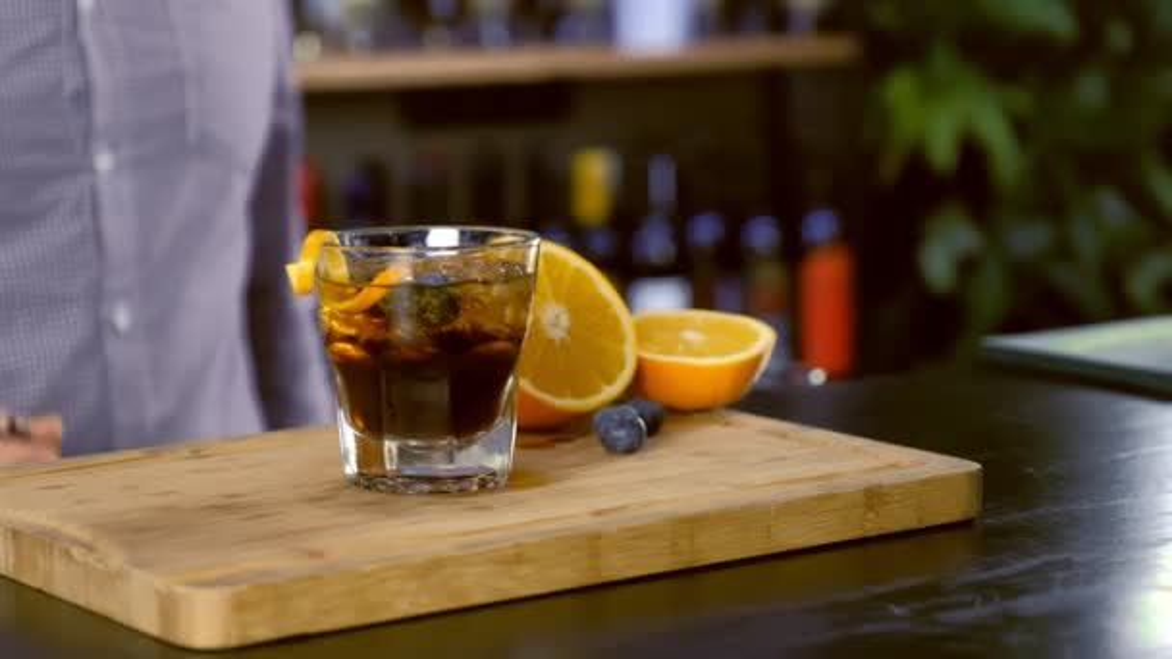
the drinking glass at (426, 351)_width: 69 mm.
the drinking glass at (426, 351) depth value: 1082 mm.
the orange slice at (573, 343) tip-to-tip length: 67 mm.
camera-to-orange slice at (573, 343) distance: 1202 mm.
